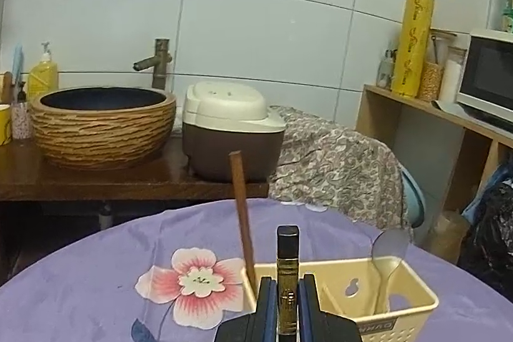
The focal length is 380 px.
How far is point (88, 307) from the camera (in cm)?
39.6
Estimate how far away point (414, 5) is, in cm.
111.2
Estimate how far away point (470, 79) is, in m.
1.02
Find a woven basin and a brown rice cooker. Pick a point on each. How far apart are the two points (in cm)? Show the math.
Woven basin: at (90, 127), depth ≈ 71.4 cm
Brown rice cooker: at (225, 118), depth ≈ 75.7 cm
Gap across the image ≈ 28.3 cm
Depth gap = 75.7 − 71.4 = 4.3 cm
Straight-line distance = √(gap across the image² + depth gap²) = √(28.3² + 4.3²) = 28.6 cm
